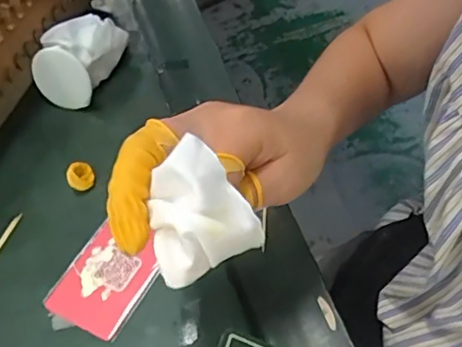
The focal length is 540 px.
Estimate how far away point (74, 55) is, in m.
0.43
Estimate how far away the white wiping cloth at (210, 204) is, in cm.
22.6
